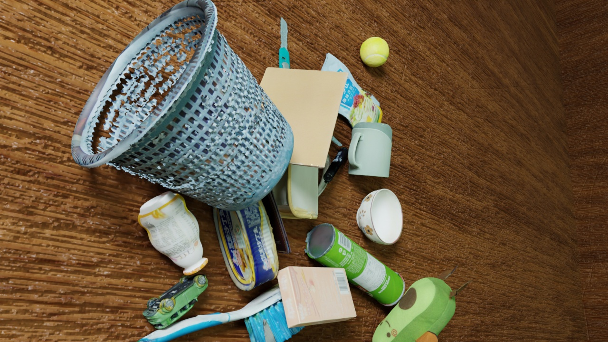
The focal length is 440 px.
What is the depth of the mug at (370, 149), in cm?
87.5
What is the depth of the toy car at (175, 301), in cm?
57.0
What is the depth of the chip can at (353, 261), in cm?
82.4
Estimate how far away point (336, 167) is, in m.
0.825
